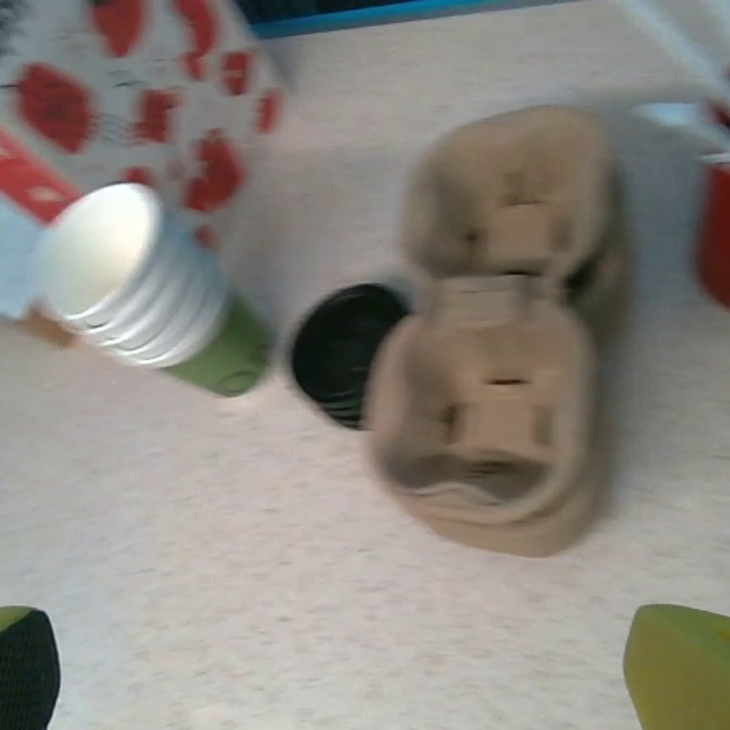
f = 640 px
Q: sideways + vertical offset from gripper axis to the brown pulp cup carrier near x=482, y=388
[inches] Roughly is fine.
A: right 3 in / down 3 in
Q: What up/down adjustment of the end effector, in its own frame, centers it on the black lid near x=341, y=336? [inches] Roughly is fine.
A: down 3 in
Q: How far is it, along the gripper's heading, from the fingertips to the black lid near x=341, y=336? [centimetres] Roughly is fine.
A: about 34 cm
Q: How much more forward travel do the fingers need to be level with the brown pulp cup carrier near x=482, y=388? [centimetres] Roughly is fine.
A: about 24 cm
